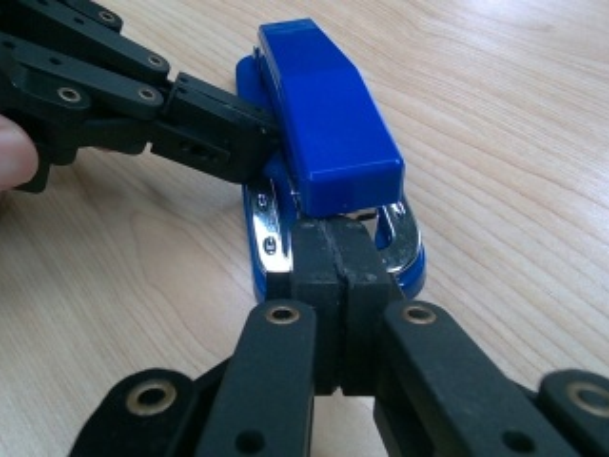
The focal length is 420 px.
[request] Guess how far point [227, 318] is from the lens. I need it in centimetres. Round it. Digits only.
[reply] 14
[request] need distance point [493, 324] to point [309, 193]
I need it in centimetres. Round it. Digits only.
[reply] 8
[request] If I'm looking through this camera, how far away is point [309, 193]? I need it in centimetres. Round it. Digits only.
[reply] 9
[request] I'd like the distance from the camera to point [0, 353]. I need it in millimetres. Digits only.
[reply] 131
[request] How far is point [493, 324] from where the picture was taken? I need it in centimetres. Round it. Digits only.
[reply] 13
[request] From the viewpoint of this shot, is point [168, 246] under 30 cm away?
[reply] Yes
